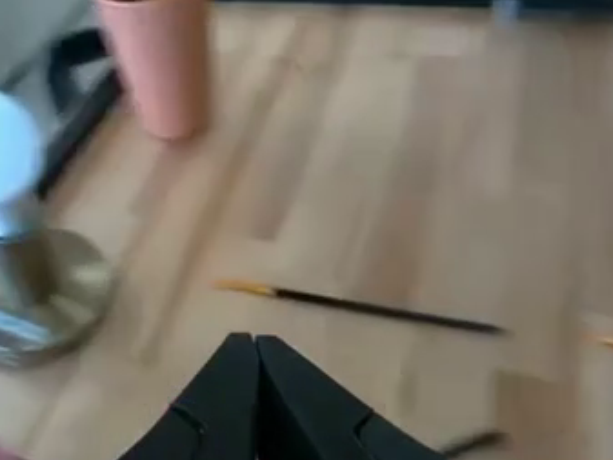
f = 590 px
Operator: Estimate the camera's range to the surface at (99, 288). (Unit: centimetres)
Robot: Roughly 34.6 centimetres
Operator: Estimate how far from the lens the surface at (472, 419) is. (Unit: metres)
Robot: Roughly 0.305 metres
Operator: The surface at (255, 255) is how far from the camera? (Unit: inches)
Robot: Roughly 15.2 inches
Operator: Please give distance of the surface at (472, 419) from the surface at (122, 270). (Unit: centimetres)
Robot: Roughly 22.7 centimetres
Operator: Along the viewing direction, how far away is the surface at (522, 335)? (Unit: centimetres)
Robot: Roughly 34.0 centimetres
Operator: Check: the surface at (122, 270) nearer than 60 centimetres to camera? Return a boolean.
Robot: True
